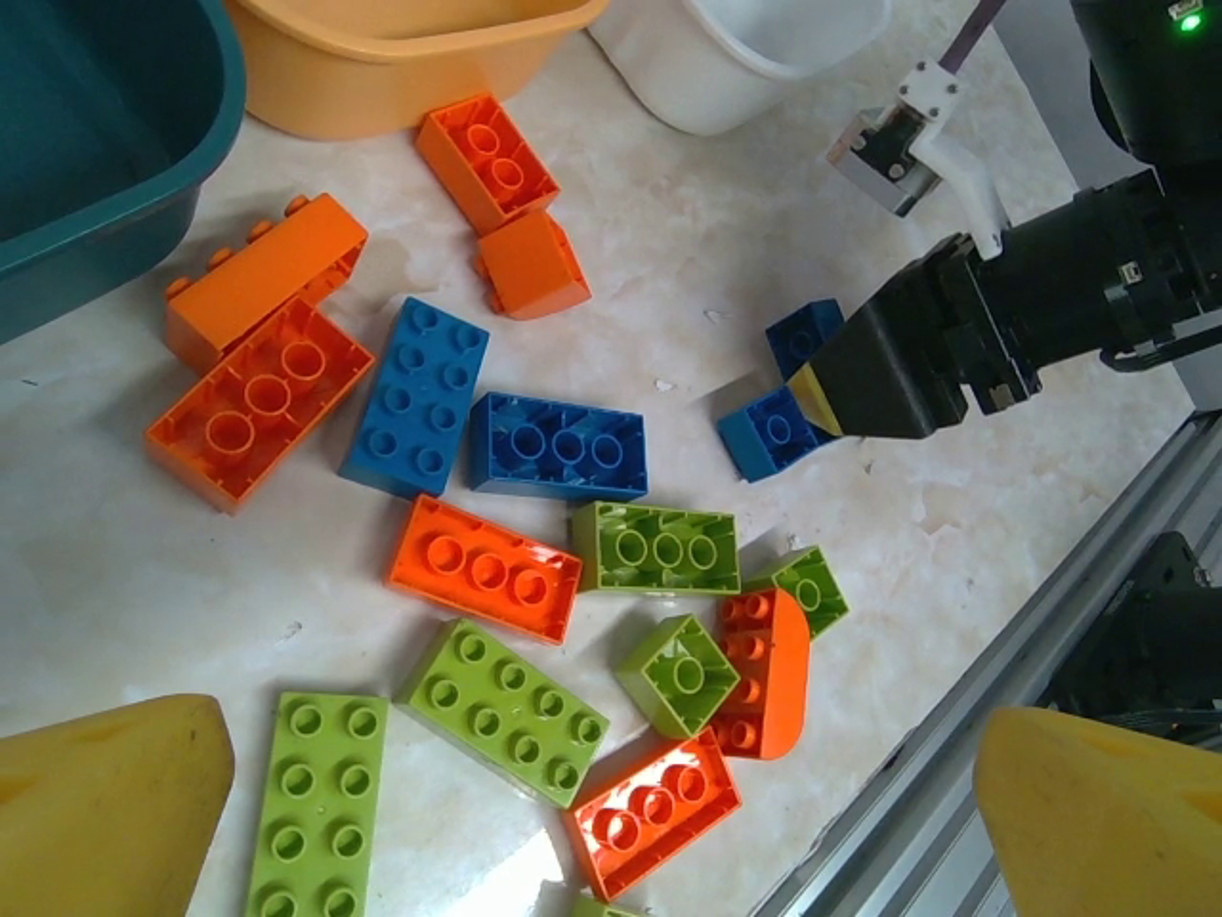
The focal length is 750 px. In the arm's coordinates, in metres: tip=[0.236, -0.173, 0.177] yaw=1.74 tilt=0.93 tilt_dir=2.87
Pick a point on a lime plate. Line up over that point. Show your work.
Lime plate: at (499, 709)
Where the gripper would land: (340, 740)
Gap right in the picture ~ 0.046 m
Gap up in the picture ~ 0.009 m
Picture right, in the arm's axes = (cos(yaw), sin(yaw)) = (cos(1.74), sin(1.74)) = (-0.168, 0.986)
Picture up, in the arm's axes = (-sin(yaw), cos(yaw)) = (-0.986, -0.168)
Move = gap right * picture right + gap up * picture up = 0.046 * (-0.168, 0.986) + 0.009 * (-0.986, -0.168) = (-0.017, 0.044) m
Goal = tip + move = (0.236, -0.173) + (-0.017, 0.044) = (0.219, -0.129) m
Distance to move = sqrt((-0.017)**2 + 0.044**2) = 0.047 m
Already lined up (within 0.02 m)? 0.047 >= 0.02, so no
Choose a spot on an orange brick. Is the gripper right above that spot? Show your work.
Orange brick: at (260, 396)
Where the gripper would land: (340, 740)
Gap right in the picture ~ -0.037 m
Gap up in the picture ~ 0.099 m
Picture right, in the arm's axes = (cos(yaw), sin(yaw)) = (cos(1.74), sin(1.74)) = (-0.168, 0.986)
Picture up, in the arm's axes = (-sin(yaw), cos(yaw)) = (-0.986, -0.168)
Move = gap right * picture right + gap up * picture up = -0.037 * (-0.168, 0.986) + 0.099 * (-0.986, -0.168) = (-0.091, -0.053) m
Goal = tip + move = (0.236, -0.173) + (-0.091, -0.053) = (0.145, -0.226) m
Distance to move = sqrt((-0.091)**2 + (-0.053)**2) = 0.105 m
Lined up (within 0.02 m)? 0.105 >= 0.02, so no
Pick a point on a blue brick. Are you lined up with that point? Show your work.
Blue brick: at (422, 392)
Where the gripper would land: (340, 740)
Gap right in the picture ~ 0.012 m
Gap up in the picture ~ 0.110 m
Picture right, in the arm's axes = (cos(yaw), sin(yaw)) = (cos(1.74), sin(1.74)) = (-0.168, 0.986)
Picture up, in the arm's axes = (-sin(yaw), cos(yaw)) = (-0.986, -0.168)
Move = gap right * picture right + gap up * picture up = 0.012 * (-0.168, 0.986) + 0.110 * (-0.986, -0.168) = (-0.110, -0.007) m
Goal = tip + move = (0.236, -0.173) + (-0.110, -0.007) = (0.126, -0.180) m
Distance to move = sqrt((-0.110)**2 + (-0.007)**2) = 0.110 m
Lined up (within 0.02 m)? 0.110 >= 0.02, so no
